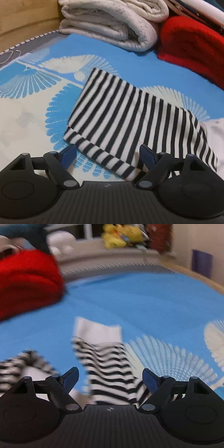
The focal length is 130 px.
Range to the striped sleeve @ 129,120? 22.2 cm
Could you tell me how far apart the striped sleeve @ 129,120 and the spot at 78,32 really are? 58.5 cm
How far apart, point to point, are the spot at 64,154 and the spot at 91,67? 29.9 cm
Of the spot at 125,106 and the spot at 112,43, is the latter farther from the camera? yes
